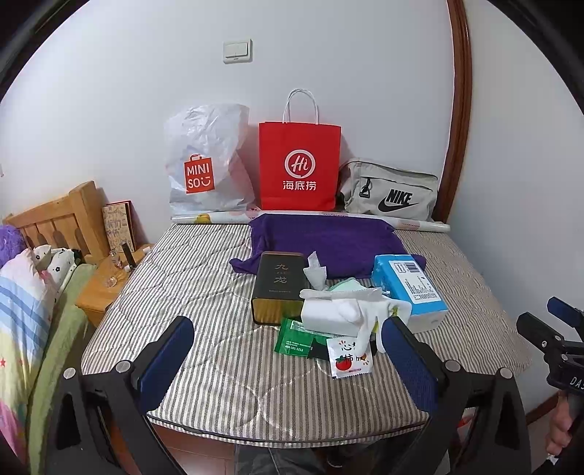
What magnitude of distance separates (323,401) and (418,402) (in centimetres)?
22.5

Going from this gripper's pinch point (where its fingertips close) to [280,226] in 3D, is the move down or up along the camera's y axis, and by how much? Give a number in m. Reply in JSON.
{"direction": "up", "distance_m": 0.103}

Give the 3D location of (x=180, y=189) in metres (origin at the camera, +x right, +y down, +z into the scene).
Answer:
(-0.302, -0.179, 0.562)

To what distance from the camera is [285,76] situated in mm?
529

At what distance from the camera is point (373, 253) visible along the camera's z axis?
51.6 centimetres

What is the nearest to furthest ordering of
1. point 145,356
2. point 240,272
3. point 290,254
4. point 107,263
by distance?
point 145,356 → point 290,254 → point 240,272 → point 107,263

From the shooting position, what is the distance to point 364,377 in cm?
26.8

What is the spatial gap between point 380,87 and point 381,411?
2.735 feet

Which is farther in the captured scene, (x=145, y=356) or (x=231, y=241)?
(x=231, y=241)

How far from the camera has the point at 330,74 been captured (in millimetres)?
524

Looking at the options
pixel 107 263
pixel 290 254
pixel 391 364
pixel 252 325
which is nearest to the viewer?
pixel 391 364

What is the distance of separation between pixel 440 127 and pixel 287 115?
0.576 metres

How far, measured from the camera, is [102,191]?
68.3 cm

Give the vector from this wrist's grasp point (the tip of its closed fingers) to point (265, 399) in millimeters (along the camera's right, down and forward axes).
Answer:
(-29, 152, 112)

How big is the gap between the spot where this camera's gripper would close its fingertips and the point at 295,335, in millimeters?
204

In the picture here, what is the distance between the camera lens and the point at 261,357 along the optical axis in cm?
29.6

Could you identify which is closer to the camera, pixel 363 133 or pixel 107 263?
pixel 363 133

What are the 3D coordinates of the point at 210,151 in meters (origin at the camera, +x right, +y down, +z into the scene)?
(-0.201, -0.265, 0.516)

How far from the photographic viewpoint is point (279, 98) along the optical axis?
57.0 centimetres

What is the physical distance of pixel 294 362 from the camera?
29.3cm

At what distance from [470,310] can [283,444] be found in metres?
0.448

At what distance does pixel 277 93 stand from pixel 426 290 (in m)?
0.658

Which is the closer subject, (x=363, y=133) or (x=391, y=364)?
(x=391, y=364)

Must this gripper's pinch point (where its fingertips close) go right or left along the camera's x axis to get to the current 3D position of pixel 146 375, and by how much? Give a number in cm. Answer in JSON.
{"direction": "left", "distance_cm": 5.1}

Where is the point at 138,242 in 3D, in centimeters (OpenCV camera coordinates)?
(-66.6, -5.0, 83.4)

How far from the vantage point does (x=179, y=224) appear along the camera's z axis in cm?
60.8

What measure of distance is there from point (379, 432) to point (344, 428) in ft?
0.164
